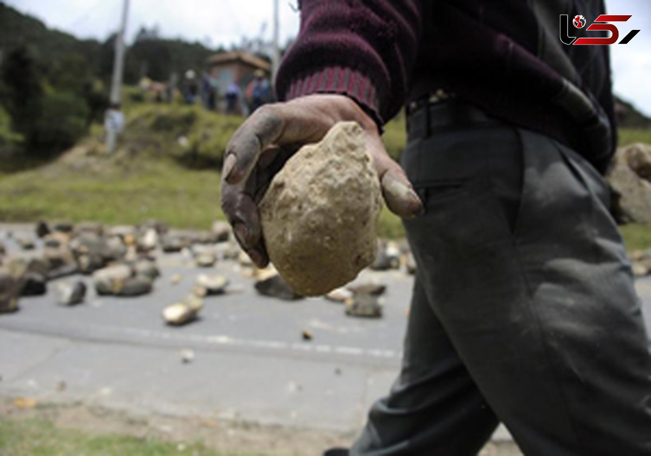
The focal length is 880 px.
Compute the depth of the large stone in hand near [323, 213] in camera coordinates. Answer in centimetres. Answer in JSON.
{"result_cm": 74.4}
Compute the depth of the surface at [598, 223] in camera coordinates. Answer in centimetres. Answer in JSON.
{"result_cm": 90.3}
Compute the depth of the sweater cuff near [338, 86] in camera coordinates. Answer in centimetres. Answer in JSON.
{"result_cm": 77.1}
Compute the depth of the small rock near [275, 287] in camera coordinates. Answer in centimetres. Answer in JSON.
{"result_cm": 226.6}
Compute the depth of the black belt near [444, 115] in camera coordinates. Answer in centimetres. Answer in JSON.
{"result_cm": 95.2}
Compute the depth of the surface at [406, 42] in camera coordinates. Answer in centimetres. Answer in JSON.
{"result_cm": 81.6}
